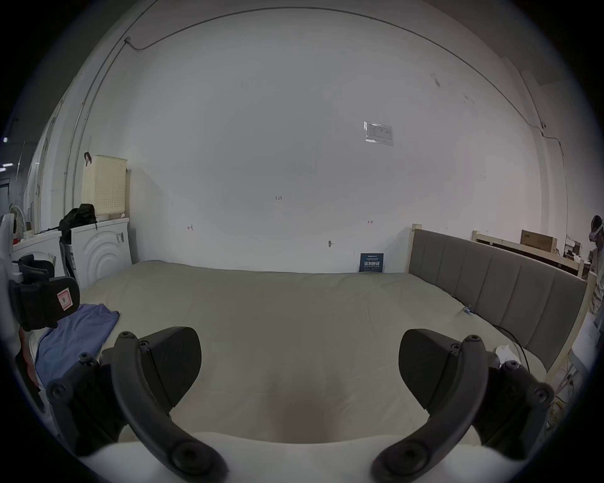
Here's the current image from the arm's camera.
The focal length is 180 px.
Quick one: depth of the spot at [279, 320]?
Options: 0.59 m | 0.16 m | 0.38 m | 0.24 m
0.59 m

Does the spot at [279, 378] appear closer to the camera than the spot at [241, 243] in this picture?
Options: No | Yes
Yes

Am I right that the spot at [427, 196] is closer to the camera than the spot at [197, 291], or not?
Options: No | Yes
No

From where this photo was taken, how far away is the spot at [164, 164]?
Options: 0.42 m | 1.52 m | 0.99 m | 0.65 m
0.99 m

Estimate the camera's range to the spot at [411, 219].
Options: 0.69 m | 1.85 m | 1.13 m
1.13 m

